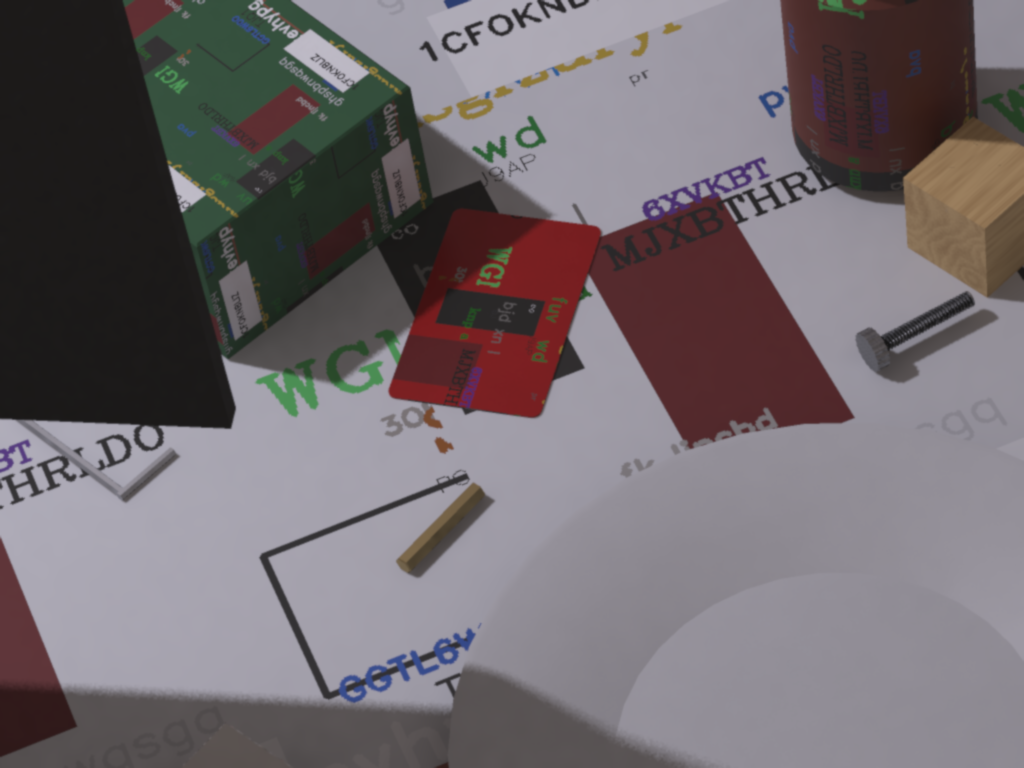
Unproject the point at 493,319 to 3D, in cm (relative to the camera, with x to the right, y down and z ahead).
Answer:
(-0.6, -2.2, 132.7)

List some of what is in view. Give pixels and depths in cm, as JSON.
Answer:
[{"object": "card", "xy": [495, 313], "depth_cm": 132.8}, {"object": "bolt", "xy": [882, 344], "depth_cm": 128.4}]

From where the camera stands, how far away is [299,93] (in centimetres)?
132.2

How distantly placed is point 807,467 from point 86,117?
303 millimetres

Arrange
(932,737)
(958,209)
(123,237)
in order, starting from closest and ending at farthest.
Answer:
(123,237)
(932,737)
(958,209)

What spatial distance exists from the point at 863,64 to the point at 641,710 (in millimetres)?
234

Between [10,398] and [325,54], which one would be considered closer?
[10,398]

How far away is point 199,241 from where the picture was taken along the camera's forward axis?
128.4cm

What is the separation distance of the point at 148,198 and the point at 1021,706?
12.65 inches

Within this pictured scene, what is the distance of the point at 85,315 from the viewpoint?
44.54 inches

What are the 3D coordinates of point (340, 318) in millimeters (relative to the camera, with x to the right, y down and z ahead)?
(-59, -23, 1336)

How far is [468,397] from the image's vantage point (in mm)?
1306

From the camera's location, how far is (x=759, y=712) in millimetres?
1209

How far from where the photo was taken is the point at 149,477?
130.2 cm

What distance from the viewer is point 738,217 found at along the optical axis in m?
1.344

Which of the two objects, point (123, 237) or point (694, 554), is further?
point (694, 554)

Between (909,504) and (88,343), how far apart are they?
10.89 inches

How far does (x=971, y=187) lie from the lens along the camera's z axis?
4.240ft
